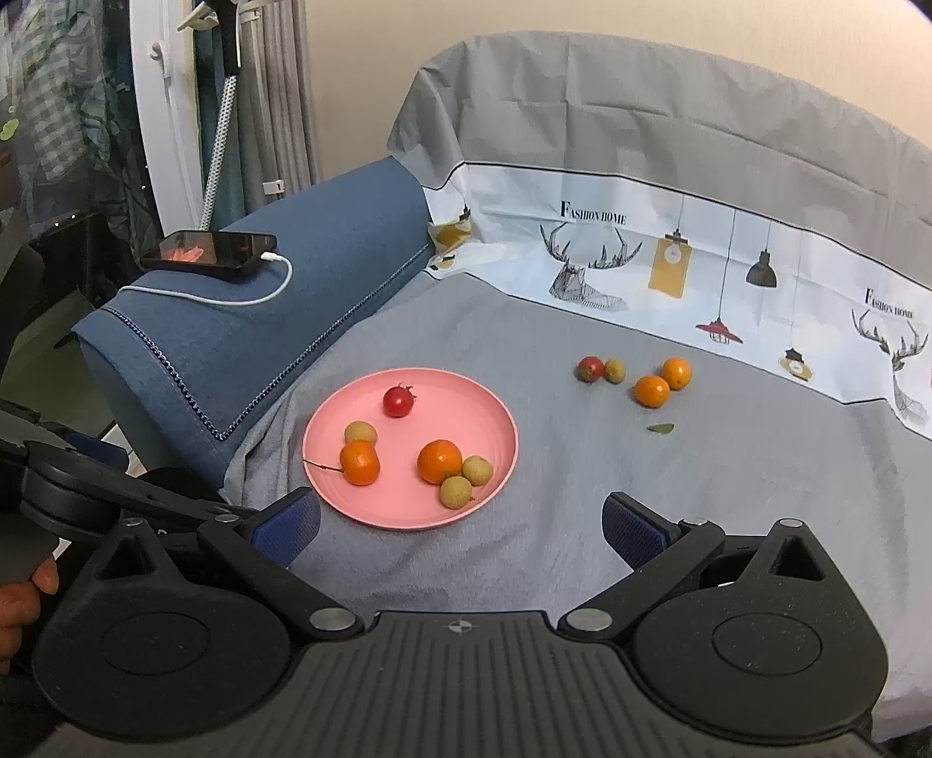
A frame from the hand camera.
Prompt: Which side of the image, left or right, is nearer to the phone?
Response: Left

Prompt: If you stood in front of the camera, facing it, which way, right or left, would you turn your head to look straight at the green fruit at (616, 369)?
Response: Left

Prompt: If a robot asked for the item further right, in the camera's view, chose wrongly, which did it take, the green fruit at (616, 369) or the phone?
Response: The phone

